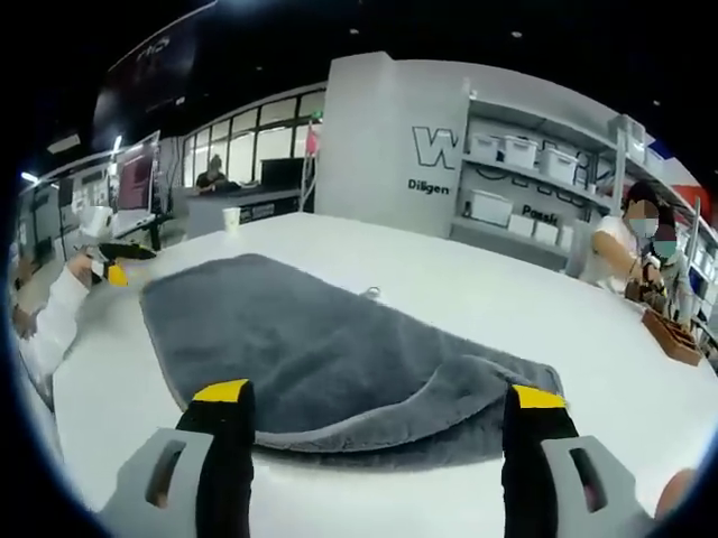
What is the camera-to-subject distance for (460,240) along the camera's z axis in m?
2.409

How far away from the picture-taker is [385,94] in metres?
2.103

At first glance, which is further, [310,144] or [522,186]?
[310,144]

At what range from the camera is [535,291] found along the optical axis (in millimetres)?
547

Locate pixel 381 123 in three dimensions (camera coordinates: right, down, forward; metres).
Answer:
(0.115, -1.778, 2.287)

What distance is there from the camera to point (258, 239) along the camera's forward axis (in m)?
0.709

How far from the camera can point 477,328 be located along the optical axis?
37.6 cm

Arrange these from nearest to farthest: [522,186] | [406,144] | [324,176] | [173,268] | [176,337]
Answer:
1. [176,337]
2. [173,268]
3. [522,186]
4. [406,144]
5. [324,176]

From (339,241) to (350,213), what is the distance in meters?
2.176

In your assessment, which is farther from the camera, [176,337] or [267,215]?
[267,215]

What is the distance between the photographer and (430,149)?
225.8 cm

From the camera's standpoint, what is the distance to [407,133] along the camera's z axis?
2266mm

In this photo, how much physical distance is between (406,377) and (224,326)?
262 millimetres

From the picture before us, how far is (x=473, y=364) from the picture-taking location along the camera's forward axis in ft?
0.851

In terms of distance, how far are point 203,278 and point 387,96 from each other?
2744 mm

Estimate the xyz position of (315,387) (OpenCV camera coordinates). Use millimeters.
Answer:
(-60, 116, 234)

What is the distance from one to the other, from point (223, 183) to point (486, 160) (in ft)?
9.257
